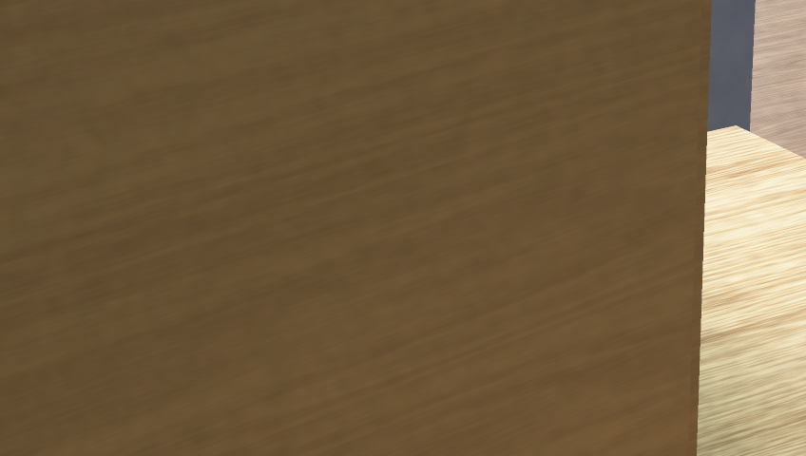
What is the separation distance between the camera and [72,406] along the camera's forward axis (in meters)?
0.398

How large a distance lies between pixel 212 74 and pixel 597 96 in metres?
0.122

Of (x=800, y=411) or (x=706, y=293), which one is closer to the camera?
(x=800, y=411)

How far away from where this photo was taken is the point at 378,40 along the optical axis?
421 mm

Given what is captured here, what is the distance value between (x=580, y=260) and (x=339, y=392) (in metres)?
0.083

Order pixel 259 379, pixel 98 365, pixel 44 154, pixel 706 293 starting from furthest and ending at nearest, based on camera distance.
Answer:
pixel 706 293 > pixel 259 379 > pixel 98 365 > pixel 44 154

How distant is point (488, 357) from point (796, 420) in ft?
0.772

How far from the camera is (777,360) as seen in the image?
0.716 meters

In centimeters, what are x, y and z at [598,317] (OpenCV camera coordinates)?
(5.5, 2.5, 49.9)

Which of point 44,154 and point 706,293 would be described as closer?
point 44,154

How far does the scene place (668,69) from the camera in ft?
1.596

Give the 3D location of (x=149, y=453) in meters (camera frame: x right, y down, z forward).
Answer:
(-0.059, 0.053, 0.415)

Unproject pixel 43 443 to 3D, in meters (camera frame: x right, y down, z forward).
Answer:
(-0.080, 0.048, 0.396)

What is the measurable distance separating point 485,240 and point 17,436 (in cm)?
13.5

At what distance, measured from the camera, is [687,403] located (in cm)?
53.5

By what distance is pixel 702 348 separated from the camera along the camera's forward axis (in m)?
0.728

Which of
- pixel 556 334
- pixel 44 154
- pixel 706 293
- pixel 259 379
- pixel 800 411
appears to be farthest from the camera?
pixel 706 293

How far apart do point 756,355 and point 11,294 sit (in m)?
0.411

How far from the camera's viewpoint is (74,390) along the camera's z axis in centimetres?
39.7

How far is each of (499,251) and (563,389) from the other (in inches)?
2.13

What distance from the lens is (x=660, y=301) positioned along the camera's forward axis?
1.683 feet

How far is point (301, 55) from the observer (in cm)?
40.9
